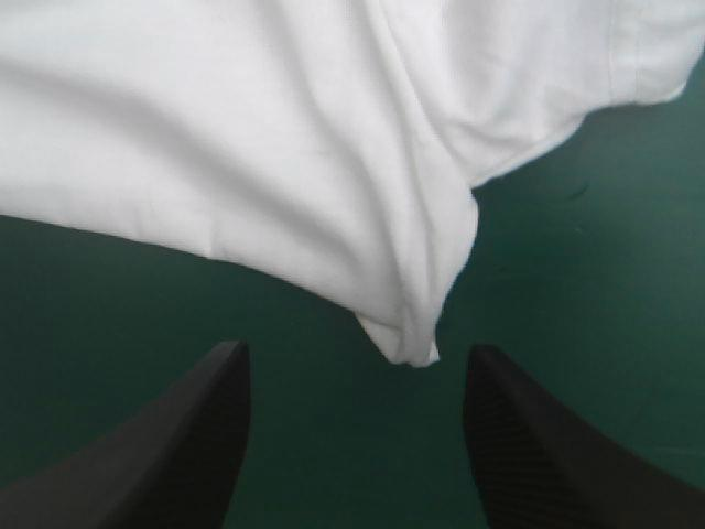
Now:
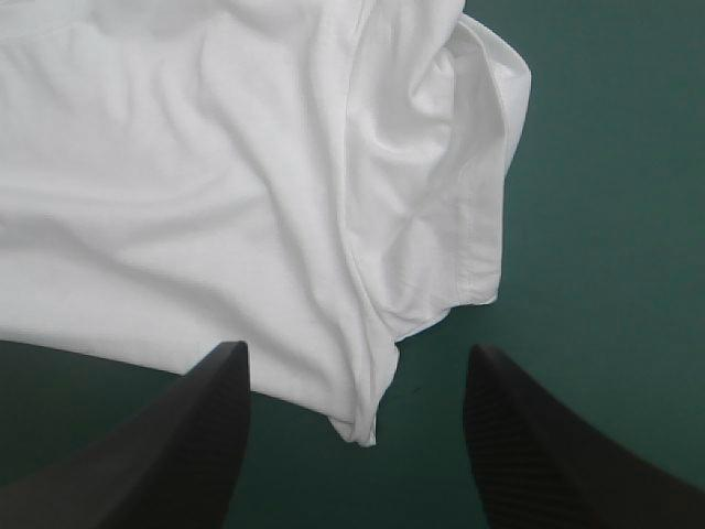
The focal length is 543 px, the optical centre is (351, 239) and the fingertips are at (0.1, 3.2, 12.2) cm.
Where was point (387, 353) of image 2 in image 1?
[456, 209]
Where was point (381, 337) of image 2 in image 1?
[445, 180]
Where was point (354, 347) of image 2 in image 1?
[394, 201]
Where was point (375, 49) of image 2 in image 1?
out of view
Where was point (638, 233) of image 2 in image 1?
out of view
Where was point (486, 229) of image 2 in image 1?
out of view
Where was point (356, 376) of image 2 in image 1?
[400, 254]
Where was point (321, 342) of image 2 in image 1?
[339, 190]
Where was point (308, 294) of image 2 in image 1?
[314, 106]
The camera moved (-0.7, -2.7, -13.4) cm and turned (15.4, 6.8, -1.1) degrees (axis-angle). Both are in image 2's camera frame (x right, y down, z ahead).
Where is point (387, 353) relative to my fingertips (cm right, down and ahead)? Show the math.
In image 1: (456, 209)
Lens distortion: small
With the camera's turn undone = (456, 209) rotated by (-15.4, -6.8, 1.1) degrees = (391, 358)
Parallax in y = 358 - 353 = 5 px, too small to triangulate
Estimated depth ≈ 29.5 cm
Right of the camera = (x - centre x) * depth / focal length = (387 - 351) * 29.5 / 543 = 2.0 cm
Down from the camera = (y - centre y) * depth / focal length = (353 - 239) * 29.5 / 543 = 6.2 cm
Offset = (right, down, depth) - fingertips = (2.0, 6.2, 29.5) - (0.1, 3.2, 12.2) = (1.9, 3.0, 17.3) cm
Would the fingertips close on that exact spot? no
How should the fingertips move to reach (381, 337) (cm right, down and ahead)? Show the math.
In image 1: (445, 180)
Lens distortion: small
With the camera's turn undone = (445, 180) rotated by (-15.4, -6.8, 1.1) degrees = (379, 328)
Parallax in y = 328 - 337 = -9 px, too small to triangulate
Estimated depth ≈ 29.6 cm
Right of the camera = (x - centre x) * depth / focal length = (381 - 351) * 29.6 / 543 = 1.6 cm
Down from the camera = (y - centre y) * depth / focal length = (337 - 239) * 29.6 / 543 = 5.3 cm
Offset = (right, down, depth) - fingertips = (1.6, 5.3, 29.6) - (0.1, 3.2, 12.2) = (1.5, 2.1, 17.4) cm
Would the fingertips close on that exact spot? no
